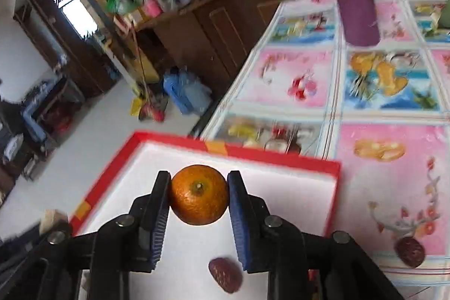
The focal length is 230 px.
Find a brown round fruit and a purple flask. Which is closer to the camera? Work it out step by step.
Brown round fruit: at (199, 188), depth ≈ 10.6 cm
Purple flask: at (360, 10), depth ≈ 23.4 cm
Comparison: 10.6 < 23.4
Closer: brown round fruit
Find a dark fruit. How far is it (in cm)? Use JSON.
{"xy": [223, 269], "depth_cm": 14.7}
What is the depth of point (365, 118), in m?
0.196
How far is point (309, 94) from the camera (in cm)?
26.6
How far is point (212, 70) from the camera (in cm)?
159.7
